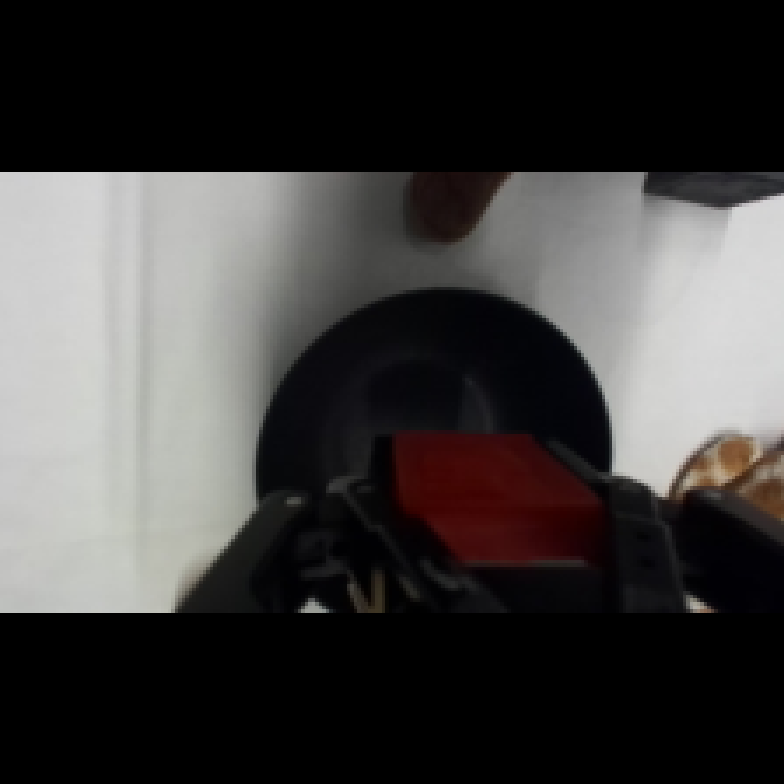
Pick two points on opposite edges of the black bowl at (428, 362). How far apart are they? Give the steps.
Physical span ≈ 14.6 cm
Edge pixels: (275, 399), (592, 375)
Apparent span = √((592 - 275)² + (399 - 375)²) = 318 px
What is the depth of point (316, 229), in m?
0.232
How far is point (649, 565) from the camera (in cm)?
8.0
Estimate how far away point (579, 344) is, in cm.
26.2
